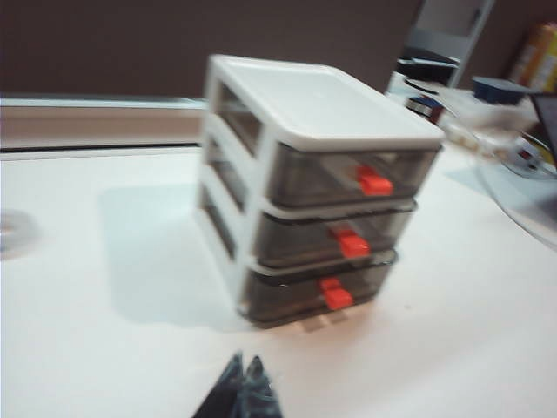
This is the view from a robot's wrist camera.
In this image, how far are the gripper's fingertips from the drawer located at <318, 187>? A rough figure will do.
Approx. 0.17 metres
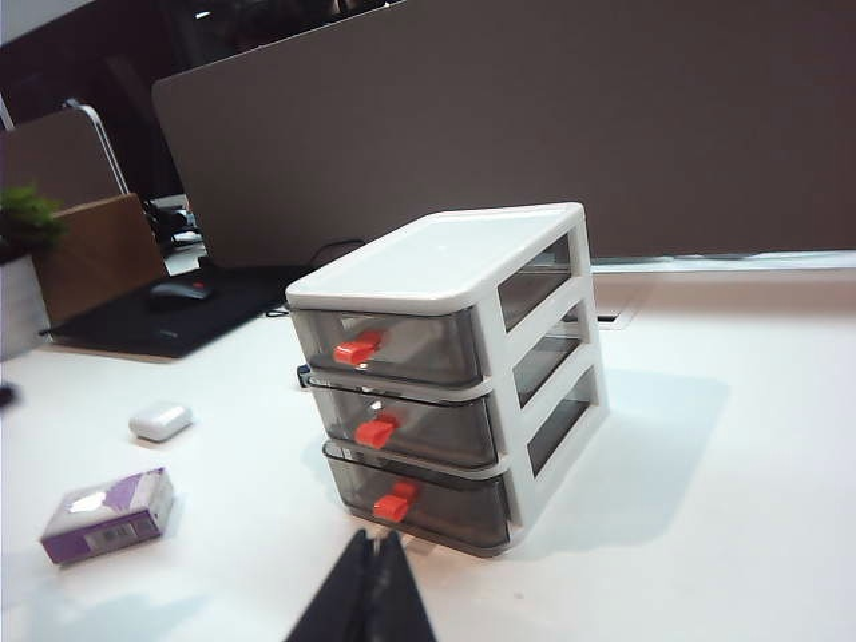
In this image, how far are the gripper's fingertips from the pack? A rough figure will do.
Approx. 0.40 metres
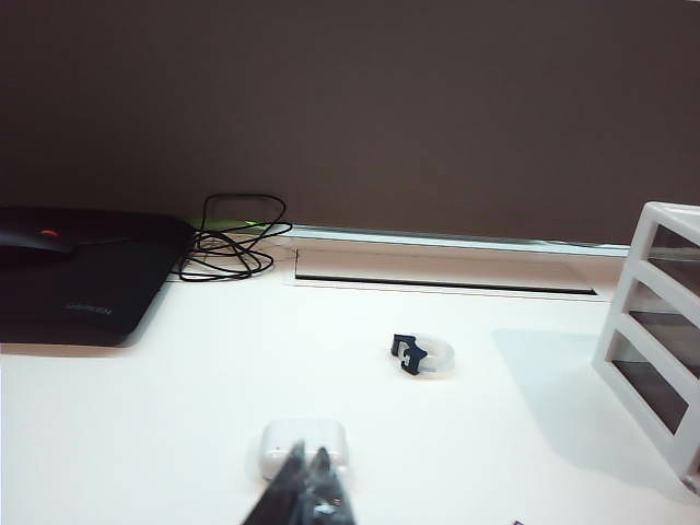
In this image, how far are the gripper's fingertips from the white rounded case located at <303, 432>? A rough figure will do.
Approx. 0.24 metres
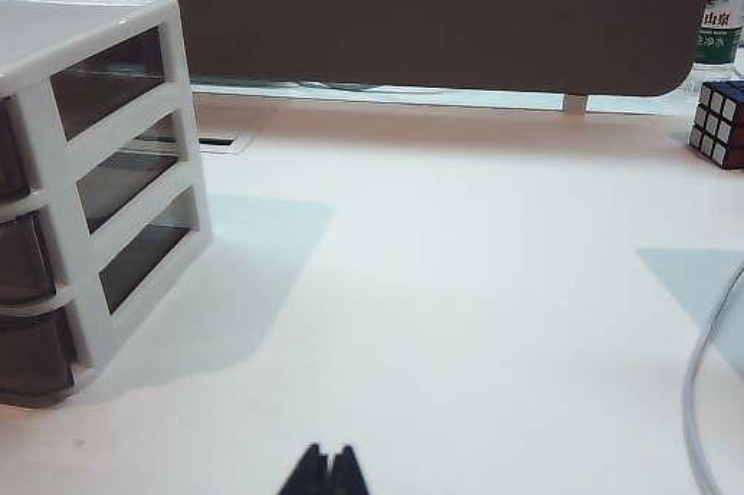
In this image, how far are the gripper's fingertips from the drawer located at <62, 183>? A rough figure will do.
Approx. 0.24 metres
